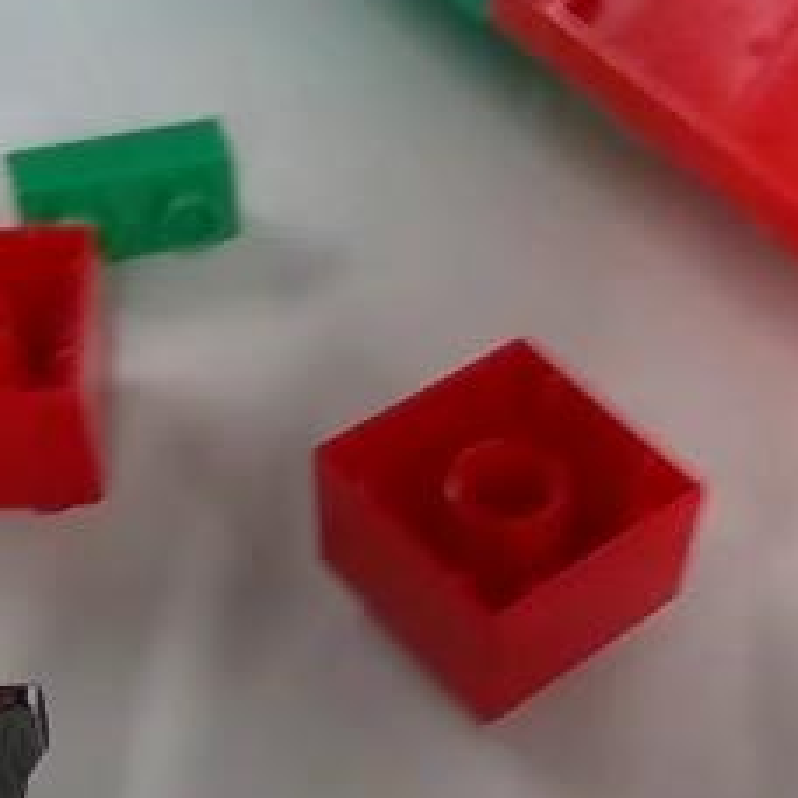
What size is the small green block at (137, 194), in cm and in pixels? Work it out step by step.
Real size ≈ 3.0 cm
Opposite edges: (22, 214), (233, 179)
Apparent size = sqrt((233 - 22)^2 + (214 - 179)^2) = 214 px
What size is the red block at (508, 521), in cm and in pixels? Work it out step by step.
Real size ≈ 3.7 cm
Opposite edges: (396, 408), (618, 631)
Apparent size = sqrt((618 - 396)^2 + (631 - 408)^2) = 315 px
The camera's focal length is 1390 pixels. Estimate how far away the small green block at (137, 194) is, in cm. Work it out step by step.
Depth = focal length * real size / apparent size = 1390 * 3.0 / 214 = 19.5 cm
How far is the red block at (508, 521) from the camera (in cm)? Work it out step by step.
Depth = focal length * real size / apparent size = 1390 * 3.7 / 315 = 16.3 cm
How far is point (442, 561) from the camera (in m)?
0.156
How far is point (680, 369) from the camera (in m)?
0.203
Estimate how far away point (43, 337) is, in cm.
17.8
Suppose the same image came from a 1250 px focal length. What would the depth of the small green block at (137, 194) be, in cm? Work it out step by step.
Depth = focal length * real size / apparent size = 1250 * 3.0 / 214 = 17.5 cm
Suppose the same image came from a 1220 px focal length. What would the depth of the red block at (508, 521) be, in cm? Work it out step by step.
Depth = focal length * real size / apparent size = 1220 * 3.7 / 315 = 14.3 cm
